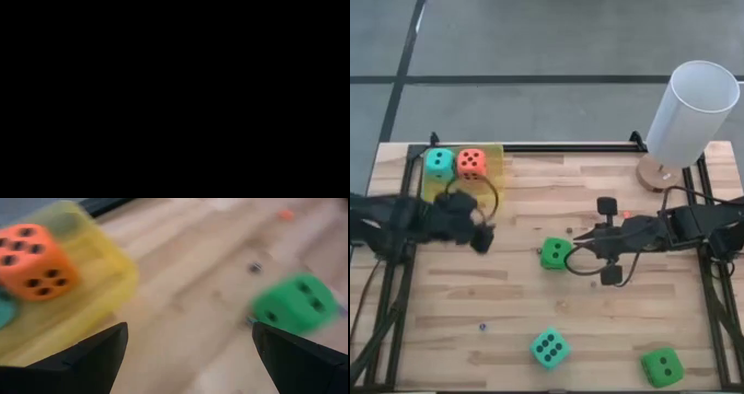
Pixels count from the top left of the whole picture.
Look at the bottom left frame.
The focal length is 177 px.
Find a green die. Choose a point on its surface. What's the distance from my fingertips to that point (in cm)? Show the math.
Where the fingertips would meet: pixel (191, 328), depth ≈ 11.0 cm
Green die: pixel (293, 304), depth ≈ 23.4 cm
Ahead = object depth − fingertip depth = 23.4 − 11.0 = 12.4 cm
Right of the fingertips ≈ 14.9 cm
Down from the fingertips ≈ -1.0 cm
Total distance = √(ahead² + right² + down²) = √(12.4² + 14.9² + (-1.0)²) = 19.4 cm
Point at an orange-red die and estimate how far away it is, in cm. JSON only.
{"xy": [32, 260], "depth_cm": 21.8}
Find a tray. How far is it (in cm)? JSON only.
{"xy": [109, 280], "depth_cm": 30.7}
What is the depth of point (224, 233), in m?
0.38
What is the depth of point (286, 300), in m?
0.24
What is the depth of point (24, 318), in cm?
26.8
